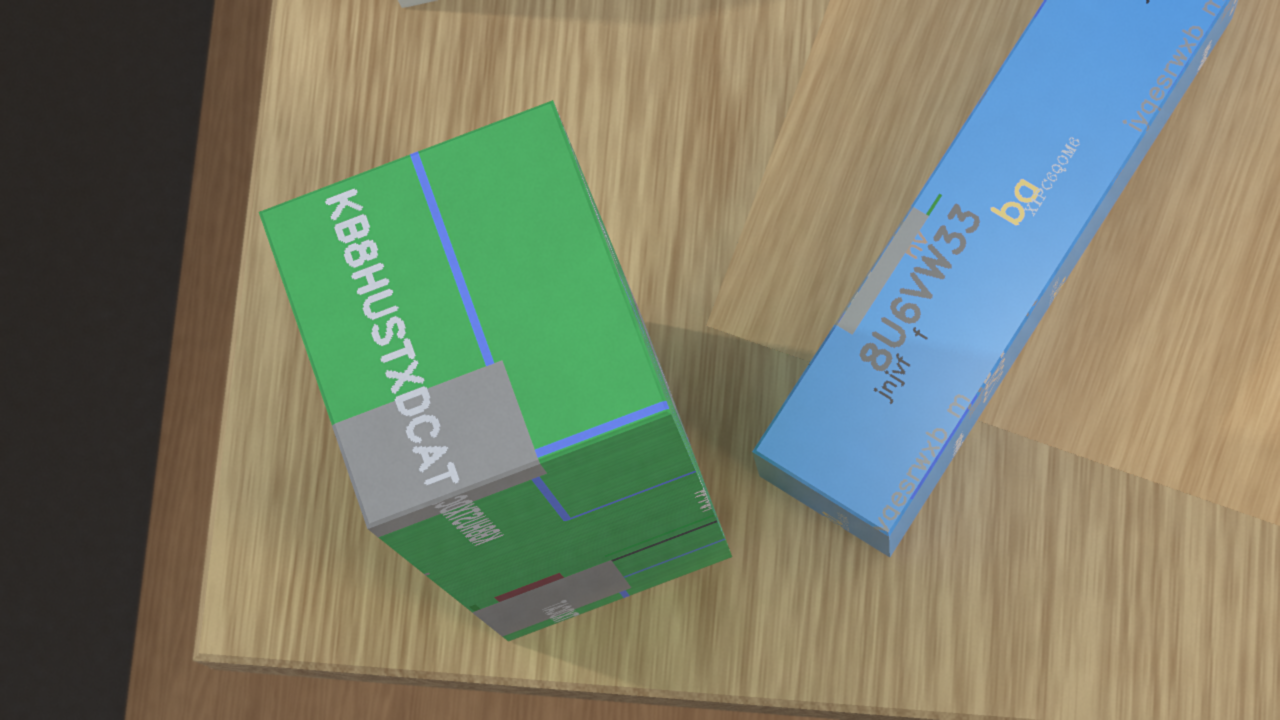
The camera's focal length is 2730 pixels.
- the spot at pixel (72, 267) camera depth: 134.2 centimetres
- the box @ (495, 377) observed depth: 55.4 centimetres
- the spot at pixel (559, 191) z distance from camera: 56.1 centimetres
- the spot at pixel (910, 447) depth from viewpoint: 70.8 centimetres
- the spot at pixel (286, 20) depth: 79.2 centimetres
